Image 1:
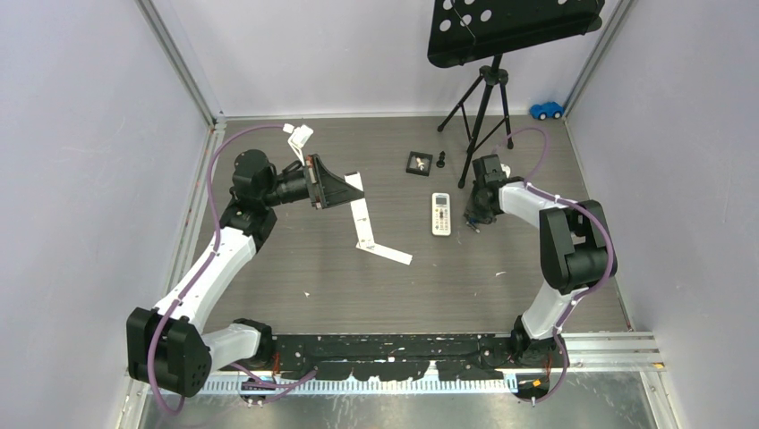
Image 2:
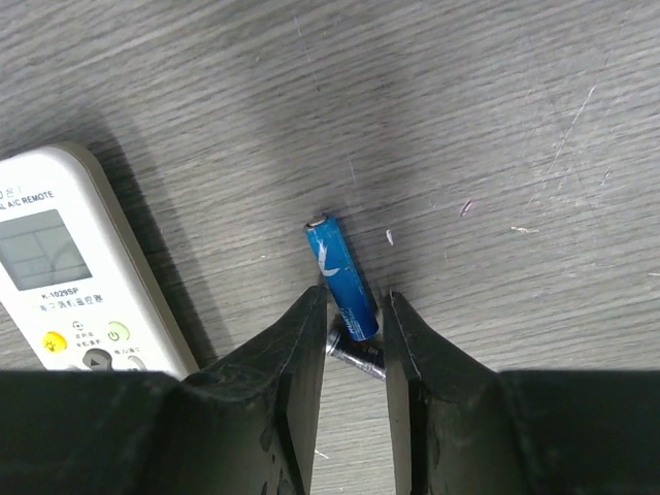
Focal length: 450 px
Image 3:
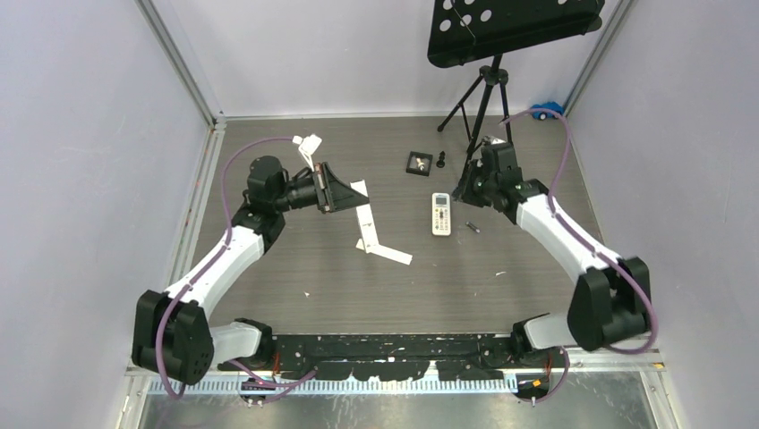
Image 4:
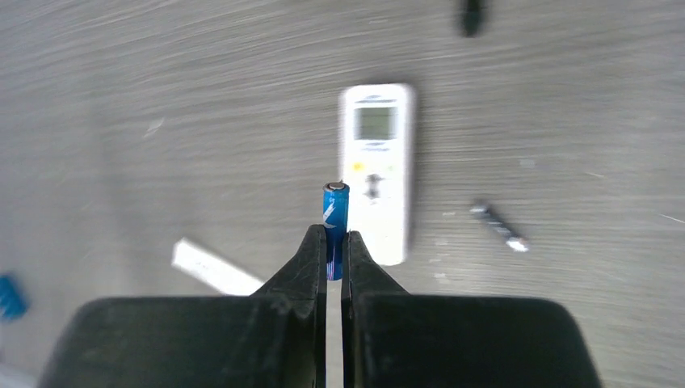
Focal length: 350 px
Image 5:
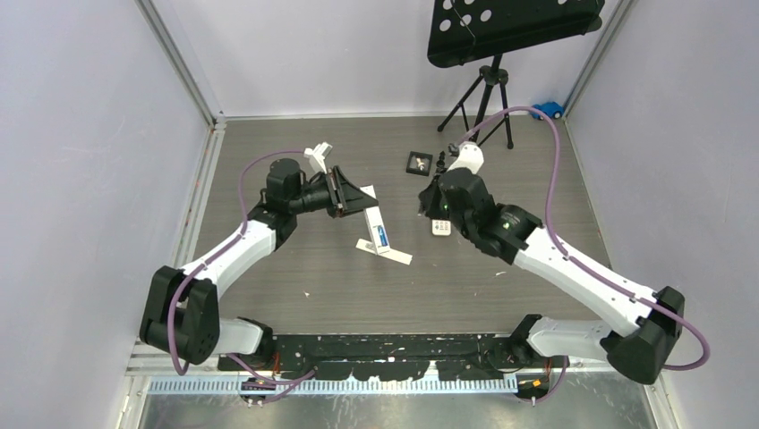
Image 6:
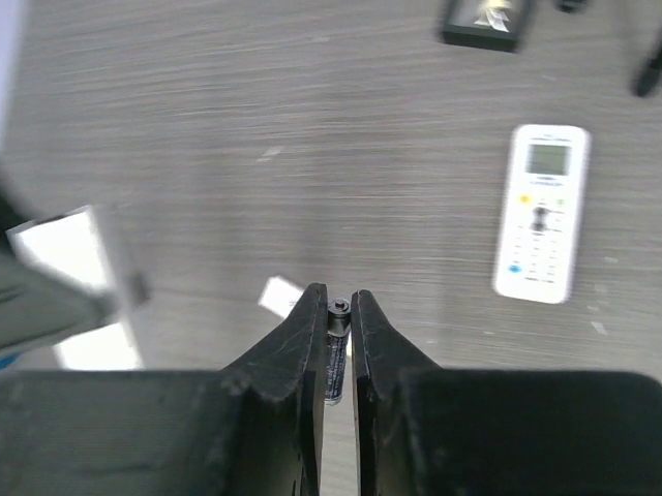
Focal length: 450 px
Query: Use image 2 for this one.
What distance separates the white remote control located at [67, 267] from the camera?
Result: Approximately 14.1 centimeters
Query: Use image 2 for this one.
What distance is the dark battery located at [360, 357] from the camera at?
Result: Approximately 15.2 centimeters
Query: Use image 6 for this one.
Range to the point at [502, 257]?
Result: Approximately 32.8 centimeters
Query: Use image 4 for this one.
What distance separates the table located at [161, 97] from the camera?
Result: Approximately 35.6 centimeters
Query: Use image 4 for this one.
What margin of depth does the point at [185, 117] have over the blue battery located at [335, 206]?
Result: Approximately 20.8 centimeters
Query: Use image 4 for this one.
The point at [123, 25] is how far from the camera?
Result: Approximately 36.2 centimeters
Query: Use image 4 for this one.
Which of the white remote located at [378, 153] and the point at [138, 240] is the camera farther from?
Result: The point at [138, 240]
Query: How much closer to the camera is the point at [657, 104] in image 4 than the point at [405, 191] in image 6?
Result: 18.4 centimeters
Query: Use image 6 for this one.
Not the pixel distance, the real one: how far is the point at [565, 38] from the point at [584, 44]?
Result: Approximately 1.6 centimeters
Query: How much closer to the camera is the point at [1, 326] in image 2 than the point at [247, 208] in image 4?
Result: 14.4 centimeters
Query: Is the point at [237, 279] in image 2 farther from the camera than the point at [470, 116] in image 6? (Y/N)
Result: N
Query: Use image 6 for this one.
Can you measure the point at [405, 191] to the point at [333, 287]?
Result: Approximately 10.6 centimeters
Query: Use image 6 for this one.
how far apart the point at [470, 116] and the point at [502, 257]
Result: Approximately 12.8 centimeters
